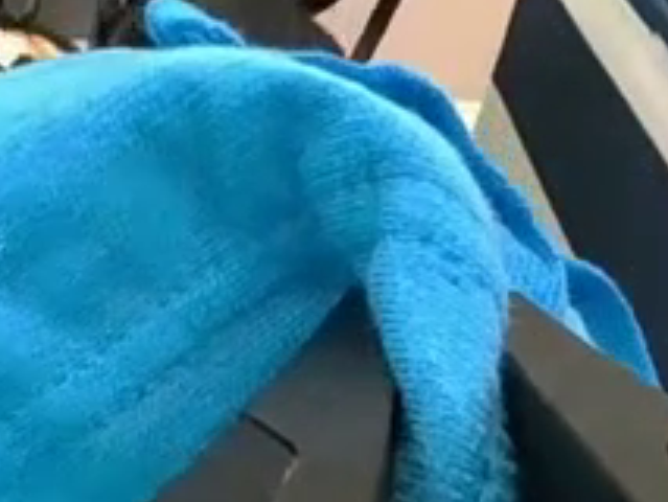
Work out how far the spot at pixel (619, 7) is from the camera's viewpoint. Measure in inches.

The depth is 13.9 in.

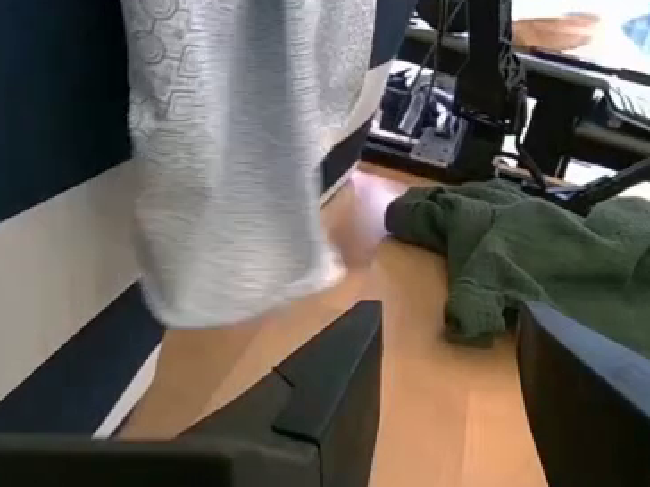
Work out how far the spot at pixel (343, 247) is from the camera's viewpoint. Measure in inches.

The depth is 19.6 in.

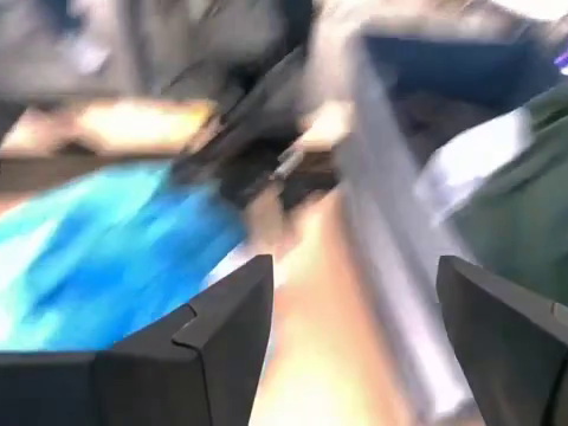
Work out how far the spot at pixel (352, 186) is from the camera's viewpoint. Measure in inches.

The depth is 18.1 in.

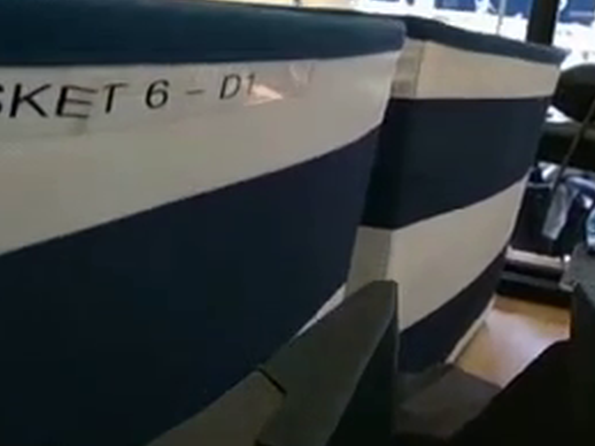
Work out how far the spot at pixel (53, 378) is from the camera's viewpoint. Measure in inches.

The depth is 5.2 in.

